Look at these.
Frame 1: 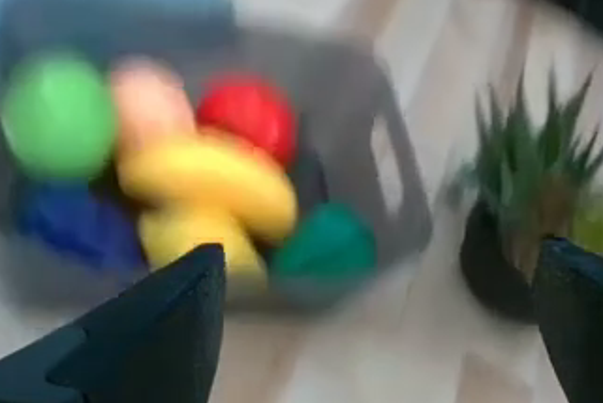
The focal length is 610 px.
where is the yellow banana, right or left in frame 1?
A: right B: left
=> B: left
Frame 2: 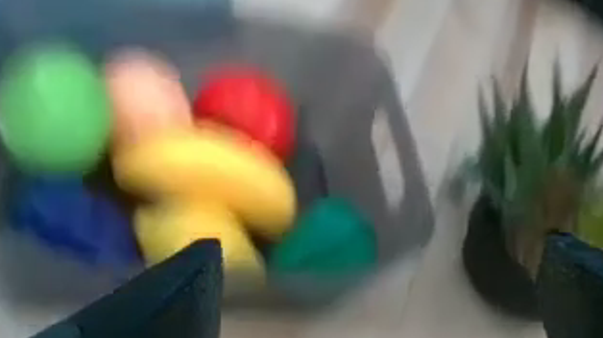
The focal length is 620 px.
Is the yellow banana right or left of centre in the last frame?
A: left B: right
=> A: left
